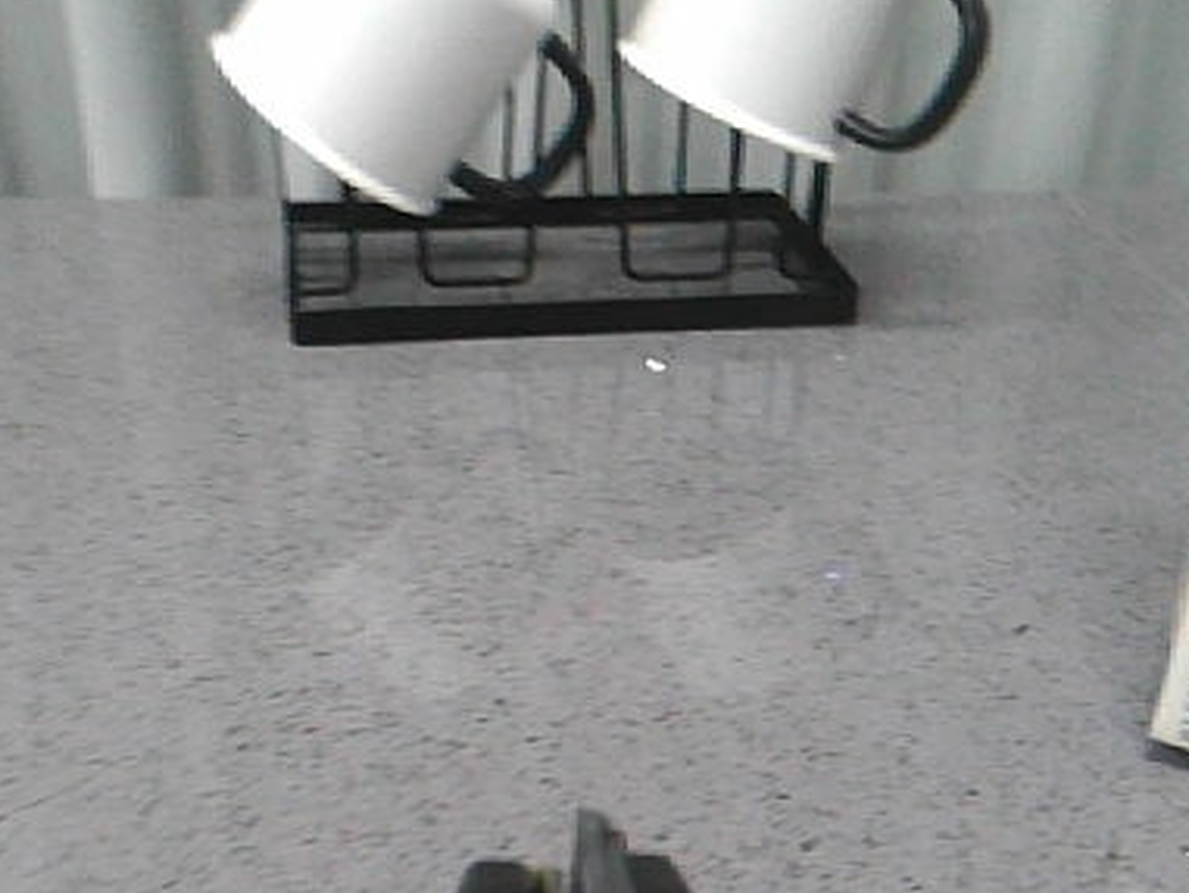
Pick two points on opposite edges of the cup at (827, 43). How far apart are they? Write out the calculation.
Real span ≈ 12.8 cm
Opposite edges: (622, 43), (987, 43)
Apparent span = 987 - 622 = 365 px
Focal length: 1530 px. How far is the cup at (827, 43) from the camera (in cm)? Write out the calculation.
Depth = focal length · real span / apparent span = 1530 · 12.8 / 365 = 53.7 cm
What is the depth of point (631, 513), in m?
0.480
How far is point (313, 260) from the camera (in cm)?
66.0
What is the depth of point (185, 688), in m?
0.396
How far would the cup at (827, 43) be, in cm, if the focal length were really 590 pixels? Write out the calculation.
Depth = focal length · real span / apparent span = 590 · 12.8 / 365 = 20.7 cm
